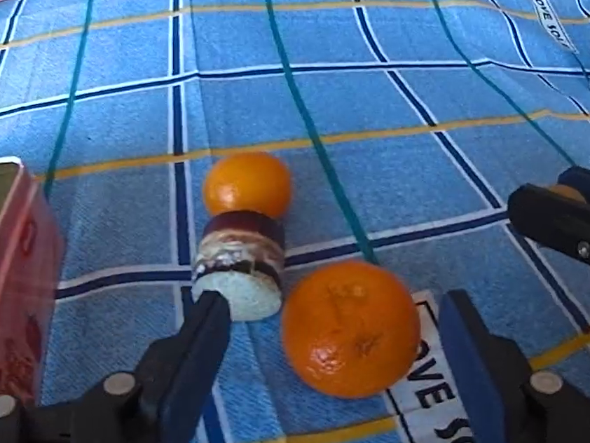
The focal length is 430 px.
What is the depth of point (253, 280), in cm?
13.8
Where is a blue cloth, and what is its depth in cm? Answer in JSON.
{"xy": [410, 94], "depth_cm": 29.2}
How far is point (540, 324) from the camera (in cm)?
16.2
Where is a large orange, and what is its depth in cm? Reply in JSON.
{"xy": [347, 322], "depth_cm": 12.4}
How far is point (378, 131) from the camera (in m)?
0.26
